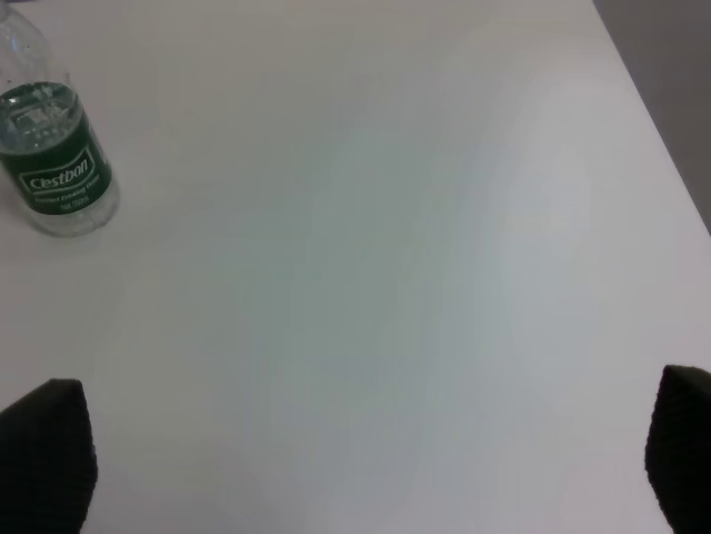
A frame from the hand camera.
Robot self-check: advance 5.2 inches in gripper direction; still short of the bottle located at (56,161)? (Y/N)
Y
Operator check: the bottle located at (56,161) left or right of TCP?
I'd say left.
